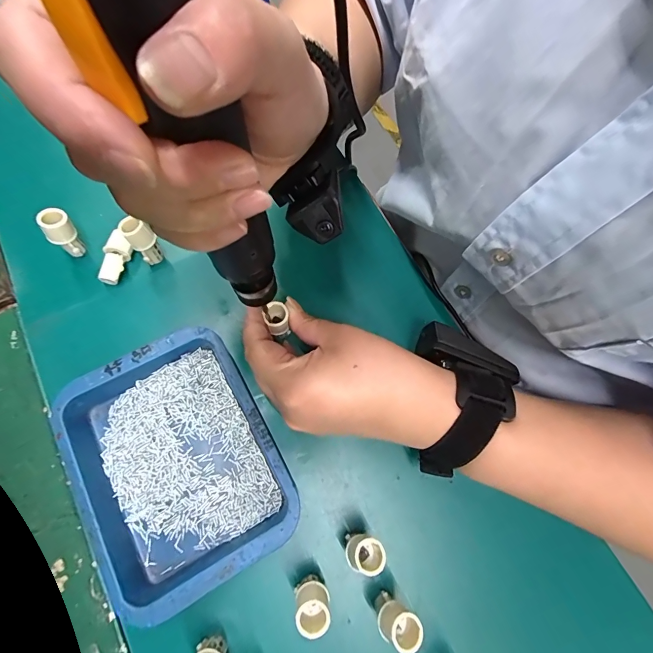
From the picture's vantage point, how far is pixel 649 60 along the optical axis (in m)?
0.14

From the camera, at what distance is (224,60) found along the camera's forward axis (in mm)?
86

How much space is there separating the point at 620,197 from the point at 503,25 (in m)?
0.09

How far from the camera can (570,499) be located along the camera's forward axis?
20.5cm

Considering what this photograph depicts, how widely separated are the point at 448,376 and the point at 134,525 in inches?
8.90

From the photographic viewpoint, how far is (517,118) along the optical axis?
6.52 inches

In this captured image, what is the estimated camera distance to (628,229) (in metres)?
0.15

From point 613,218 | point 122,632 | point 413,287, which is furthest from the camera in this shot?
point 413,287

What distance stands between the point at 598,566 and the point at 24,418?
53.6 cm

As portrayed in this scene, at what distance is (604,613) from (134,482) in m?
0.42

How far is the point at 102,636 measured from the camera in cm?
22.0

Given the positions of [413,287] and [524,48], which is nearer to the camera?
[524,48]

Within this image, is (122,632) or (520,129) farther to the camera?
(122,632)

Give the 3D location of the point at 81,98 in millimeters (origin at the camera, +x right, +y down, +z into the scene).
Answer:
(-59, -55, 86)

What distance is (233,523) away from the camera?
240 millimetres

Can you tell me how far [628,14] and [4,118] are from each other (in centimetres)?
48.1

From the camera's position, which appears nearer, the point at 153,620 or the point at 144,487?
the point at 153,620

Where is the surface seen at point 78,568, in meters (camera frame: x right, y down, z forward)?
(-0.159, 0.155, 0.230)

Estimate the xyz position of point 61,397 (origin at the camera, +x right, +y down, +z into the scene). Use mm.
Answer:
(-176, 47, 239)

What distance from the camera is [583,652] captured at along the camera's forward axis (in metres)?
0.29

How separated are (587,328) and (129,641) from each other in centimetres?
31.9

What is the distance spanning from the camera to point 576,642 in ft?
0.99

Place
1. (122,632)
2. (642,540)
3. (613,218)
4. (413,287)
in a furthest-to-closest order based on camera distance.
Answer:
(413,287) → (122,632) → (642,540) → (613,218)
